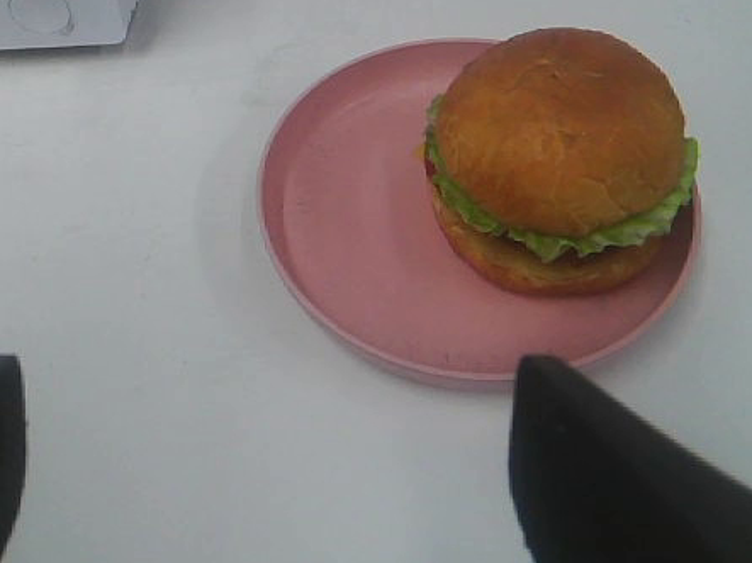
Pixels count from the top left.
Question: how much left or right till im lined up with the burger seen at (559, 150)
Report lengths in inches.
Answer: right by 4.7 inches

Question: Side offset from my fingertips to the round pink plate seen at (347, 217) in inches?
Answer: right by 1.8 inches

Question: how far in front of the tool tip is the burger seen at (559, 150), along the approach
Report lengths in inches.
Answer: approximately 8.6 inches

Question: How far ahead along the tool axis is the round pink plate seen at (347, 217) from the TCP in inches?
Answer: approximately 11.9 inches

